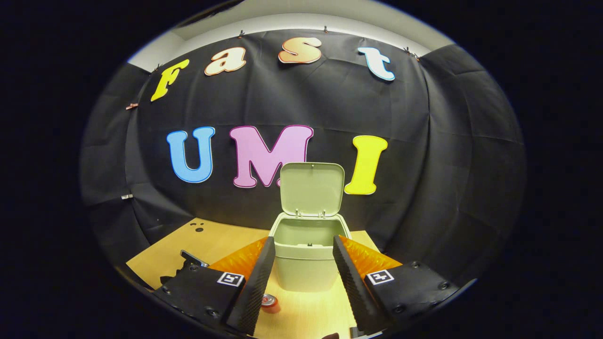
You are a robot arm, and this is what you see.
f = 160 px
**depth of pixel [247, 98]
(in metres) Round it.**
0.52 m

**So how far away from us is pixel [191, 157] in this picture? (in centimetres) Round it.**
58 cm

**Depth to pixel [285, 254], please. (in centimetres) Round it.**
29 cm

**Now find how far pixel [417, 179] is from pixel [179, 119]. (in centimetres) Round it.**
123 cm

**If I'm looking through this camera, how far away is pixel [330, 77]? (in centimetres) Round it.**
49 cm

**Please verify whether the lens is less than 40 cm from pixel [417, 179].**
no

